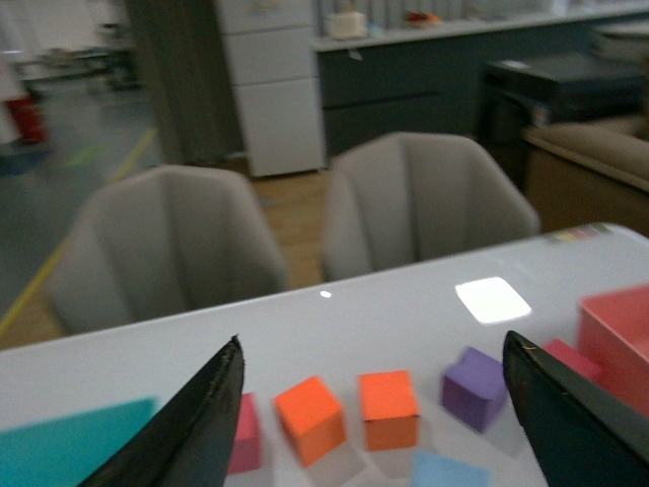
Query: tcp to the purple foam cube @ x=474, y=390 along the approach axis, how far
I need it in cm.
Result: 22.4 cm
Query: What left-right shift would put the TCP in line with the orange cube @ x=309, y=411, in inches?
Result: left by 0.9 in
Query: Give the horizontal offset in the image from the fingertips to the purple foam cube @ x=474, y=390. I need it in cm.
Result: right by 15.4 cm
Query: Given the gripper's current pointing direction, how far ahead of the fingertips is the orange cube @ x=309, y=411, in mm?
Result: 209 mm
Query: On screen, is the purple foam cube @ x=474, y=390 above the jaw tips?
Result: no
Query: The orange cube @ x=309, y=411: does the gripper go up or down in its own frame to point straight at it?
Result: down
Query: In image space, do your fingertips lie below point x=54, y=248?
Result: yes
